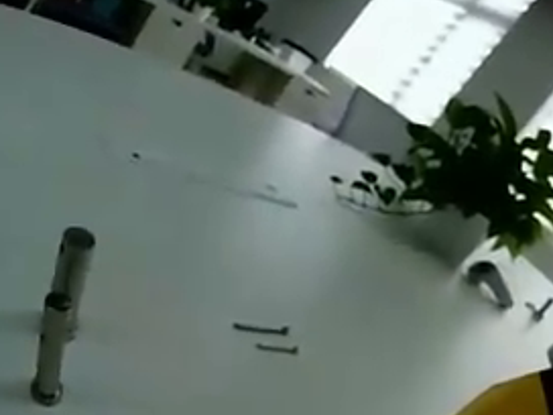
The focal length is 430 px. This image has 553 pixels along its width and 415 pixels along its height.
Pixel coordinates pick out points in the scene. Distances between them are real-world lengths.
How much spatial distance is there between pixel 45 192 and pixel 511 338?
2.374ft

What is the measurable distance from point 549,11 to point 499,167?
258.4 centimetres

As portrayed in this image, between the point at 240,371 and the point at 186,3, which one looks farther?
the point at 186,3

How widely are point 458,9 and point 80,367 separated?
389.7cm

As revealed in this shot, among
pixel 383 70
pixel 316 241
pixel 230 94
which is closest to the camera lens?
pixel 316 241

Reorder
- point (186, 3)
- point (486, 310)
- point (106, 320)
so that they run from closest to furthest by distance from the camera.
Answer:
point (106, 320) → point (486, 310) → point (186, 3)

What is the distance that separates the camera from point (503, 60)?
2.67 m

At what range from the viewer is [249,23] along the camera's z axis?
3557mm

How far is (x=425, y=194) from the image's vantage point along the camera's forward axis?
79.0cm

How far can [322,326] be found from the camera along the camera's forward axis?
38.4 cm

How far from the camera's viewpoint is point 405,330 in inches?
18.17

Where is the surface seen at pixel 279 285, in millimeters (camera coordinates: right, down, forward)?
(2, 74, 411)

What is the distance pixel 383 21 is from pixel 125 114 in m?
3.96

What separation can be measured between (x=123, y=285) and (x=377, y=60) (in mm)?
3948

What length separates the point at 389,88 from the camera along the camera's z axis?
360.0cm

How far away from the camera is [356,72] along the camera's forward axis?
3995mm

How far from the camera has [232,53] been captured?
449.2 centimetres

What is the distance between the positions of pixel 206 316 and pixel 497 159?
2.423 ft

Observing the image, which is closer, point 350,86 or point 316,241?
point 316,241

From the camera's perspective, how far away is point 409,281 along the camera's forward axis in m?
0.62

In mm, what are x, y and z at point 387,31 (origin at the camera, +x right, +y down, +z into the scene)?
(954, -1736, 3846)

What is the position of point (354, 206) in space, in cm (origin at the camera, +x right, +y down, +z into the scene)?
(14.8, -0.2, 80.7)
